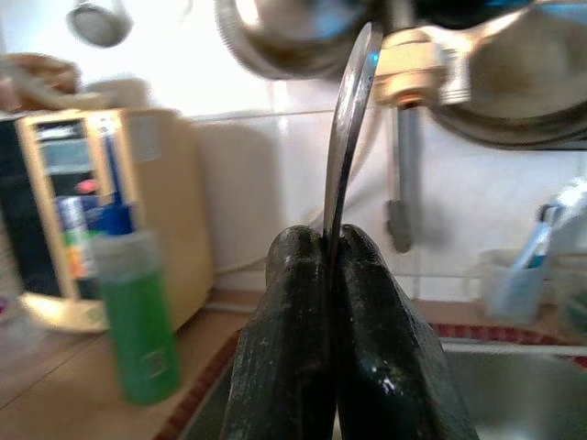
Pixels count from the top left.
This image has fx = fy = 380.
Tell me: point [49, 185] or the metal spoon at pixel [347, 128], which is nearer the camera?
The metal spoon at pixel [347, 128] is the nearer one.
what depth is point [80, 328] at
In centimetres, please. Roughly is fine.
Its depth is about 46 centimetres.
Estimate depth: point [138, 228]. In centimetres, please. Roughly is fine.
Depth: 34 centimetres.
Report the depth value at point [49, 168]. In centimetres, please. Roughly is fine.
40 centimetres from the camera.
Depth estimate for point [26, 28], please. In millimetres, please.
Somewhere near 554 millimetres.
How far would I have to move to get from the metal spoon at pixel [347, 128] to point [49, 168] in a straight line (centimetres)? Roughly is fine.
Straight line: 44 centimetres.
